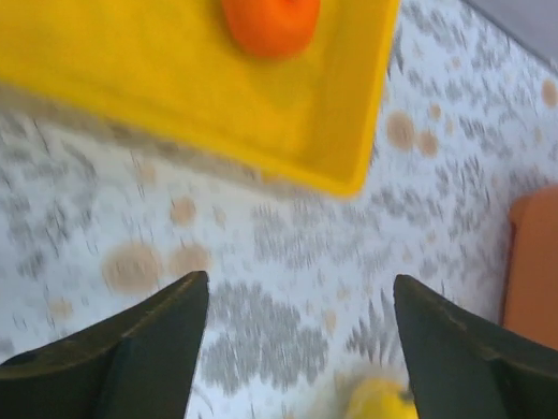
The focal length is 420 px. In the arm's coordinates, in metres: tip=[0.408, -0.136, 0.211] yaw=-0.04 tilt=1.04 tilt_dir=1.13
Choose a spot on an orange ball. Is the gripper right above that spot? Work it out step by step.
Orange ball: at (270, 6)
Where the gripper would land: (161, 264)
Offset right in the image ≈ 0.057 m
Offset up in the image ≈ 0.182 m
Image right, in the arm's axes = (cos(yaw), sin(yaw)) = (cos(-0.04), sin(-0.04)) = (0.999, -0.040)
Image up, in the arm's axes = (-sin(yaw), cos(yaw)) = (0.040, 0.999)
Move = offset right × image right + offset up × image up = 0.057 × (0.999, -0.040) + 0.182 × (0.040, 0.999) = (0.064, 0.180) m
Goal = tip + move = (0.408, -0.136) + (0.064, 0.180) = (0.472, 0.044) m
Distance to move = √(0.064² + 0.180²) = 0.191 m
Lined up (within 0.02 m)? 0.191 ≥ 0.02, so no
